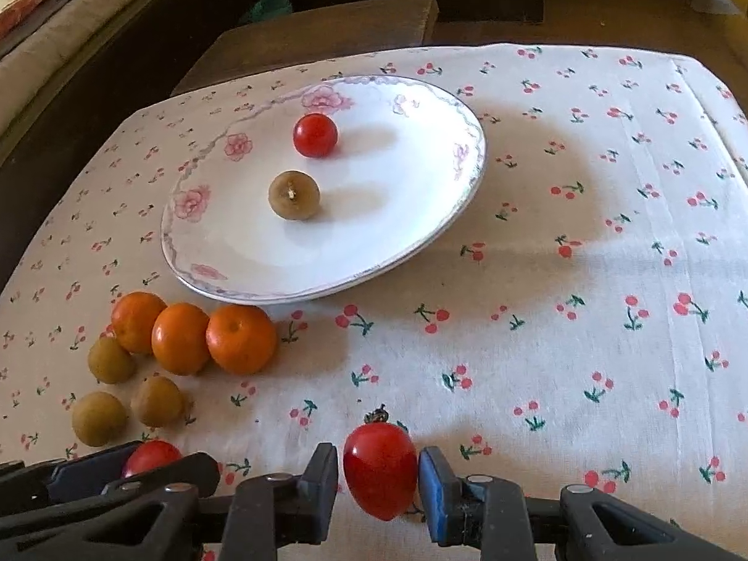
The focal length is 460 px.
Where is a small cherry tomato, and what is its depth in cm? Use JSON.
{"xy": [379, 453], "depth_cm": 13.4}
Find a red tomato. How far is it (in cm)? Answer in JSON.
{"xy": [315, 133], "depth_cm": 25.4}
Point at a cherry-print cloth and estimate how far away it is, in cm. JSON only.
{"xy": [623, 319], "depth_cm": 18.2}
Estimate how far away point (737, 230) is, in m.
0.181
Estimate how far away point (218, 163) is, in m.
0.267
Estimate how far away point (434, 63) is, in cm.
30.1
